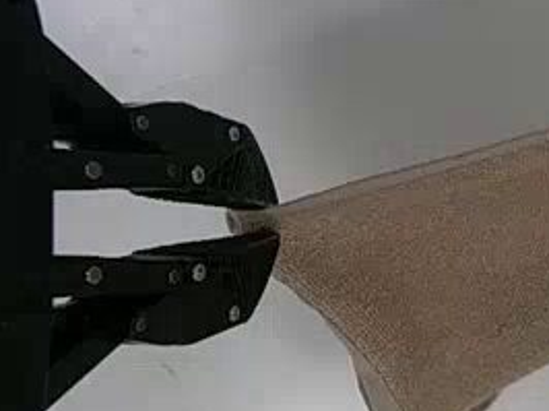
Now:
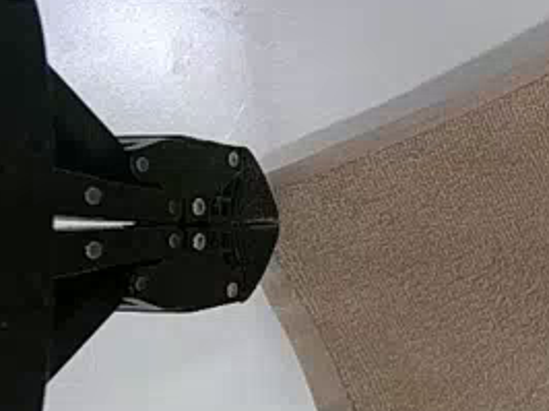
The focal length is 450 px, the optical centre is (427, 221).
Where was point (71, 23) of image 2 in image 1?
out of view
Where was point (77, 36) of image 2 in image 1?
out of view
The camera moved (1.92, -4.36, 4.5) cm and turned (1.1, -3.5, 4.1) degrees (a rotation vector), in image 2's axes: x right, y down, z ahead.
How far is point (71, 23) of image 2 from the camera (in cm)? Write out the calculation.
In image 1: out of view, so can't triangulate
Depth by eye ≈ 19.5 cm
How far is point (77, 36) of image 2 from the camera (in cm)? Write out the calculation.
In image 1: out of view, so can't triangulate
Depth by eye ≈ 19.6 cm
